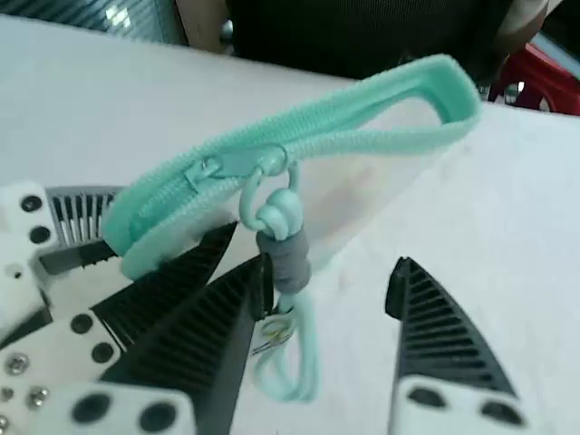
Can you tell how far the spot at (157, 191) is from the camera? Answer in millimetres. Depth: 121 mm.
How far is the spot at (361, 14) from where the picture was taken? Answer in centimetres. Somewhere near 48.3 cm.
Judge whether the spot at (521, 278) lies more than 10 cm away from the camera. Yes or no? yes
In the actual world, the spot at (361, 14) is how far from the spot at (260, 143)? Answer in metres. Roughly 0.431 m.
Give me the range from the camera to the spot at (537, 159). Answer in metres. It's about 0.427 m away.
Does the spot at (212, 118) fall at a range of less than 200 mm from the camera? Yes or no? no
